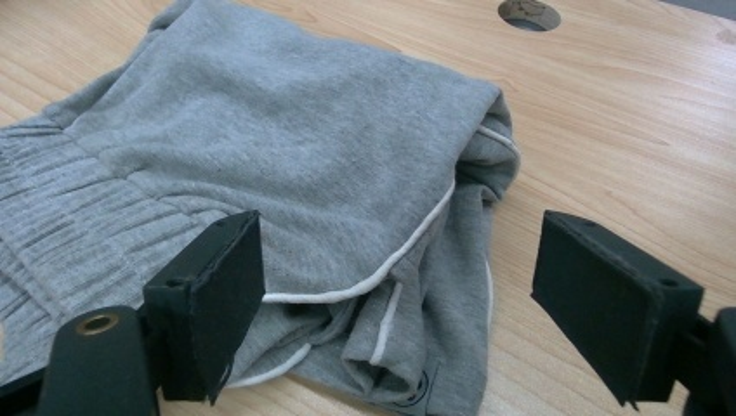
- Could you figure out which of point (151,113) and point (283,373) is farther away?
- Point (151,113) sits farther back.
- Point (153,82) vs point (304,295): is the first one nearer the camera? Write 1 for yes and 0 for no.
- 0
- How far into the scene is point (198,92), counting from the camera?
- 17.8 cm from the camera.
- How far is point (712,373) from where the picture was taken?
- The depth is 5.7 cm.
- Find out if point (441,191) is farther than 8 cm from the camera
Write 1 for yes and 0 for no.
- 1
